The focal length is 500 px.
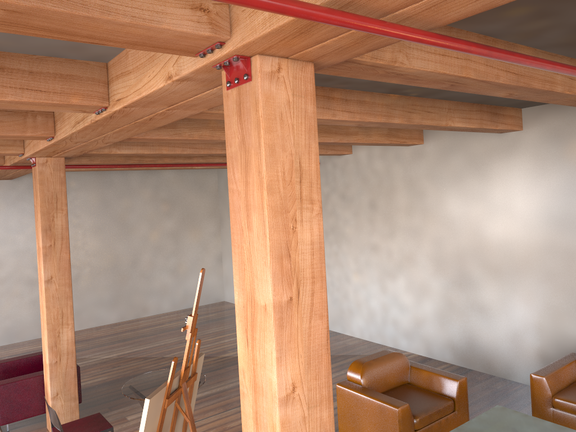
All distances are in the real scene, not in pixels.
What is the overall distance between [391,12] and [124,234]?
10.0 metres

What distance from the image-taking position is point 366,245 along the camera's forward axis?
8221 millimetres

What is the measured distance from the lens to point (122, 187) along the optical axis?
10.7 metres

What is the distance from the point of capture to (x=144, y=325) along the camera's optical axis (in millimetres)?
10183

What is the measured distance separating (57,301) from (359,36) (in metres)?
5.01

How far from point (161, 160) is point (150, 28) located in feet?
20.8

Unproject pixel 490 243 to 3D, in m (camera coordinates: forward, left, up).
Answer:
(6.45, -2.62, -0.65)

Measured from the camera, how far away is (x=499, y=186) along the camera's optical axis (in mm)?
6312

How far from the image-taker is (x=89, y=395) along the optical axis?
6601 millimetres

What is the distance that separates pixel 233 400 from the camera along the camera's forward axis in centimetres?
617

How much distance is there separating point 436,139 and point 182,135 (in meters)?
3.78

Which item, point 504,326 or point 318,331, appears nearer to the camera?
point 318,331

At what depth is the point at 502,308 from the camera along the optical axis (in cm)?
636

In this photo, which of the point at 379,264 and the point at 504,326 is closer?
the point at 504,326

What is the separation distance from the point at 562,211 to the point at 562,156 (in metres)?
0.64

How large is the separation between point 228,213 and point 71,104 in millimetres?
8881

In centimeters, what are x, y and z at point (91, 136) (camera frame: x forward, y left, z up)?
(406, 160, 46)

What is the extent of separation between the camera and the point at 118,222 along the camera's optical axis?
1064cm

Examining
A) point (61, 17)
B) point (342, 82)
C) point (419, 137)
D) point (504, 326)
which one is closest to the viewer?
point (61, 17)

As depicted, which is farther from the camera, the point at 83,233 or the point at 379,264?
the point at 83,233

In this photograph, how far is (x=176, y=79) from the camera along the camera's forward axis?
230 cm

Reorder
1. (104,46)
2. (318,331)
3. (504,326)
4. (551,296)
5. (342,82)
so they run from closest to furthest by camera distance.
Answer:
(318,331) → (104,46) → (342,82) → (551,296) → (504,326)

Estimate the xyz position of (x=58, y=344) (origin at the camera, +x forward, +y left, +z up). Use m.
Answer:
(5.54, 2.55, -1.69)
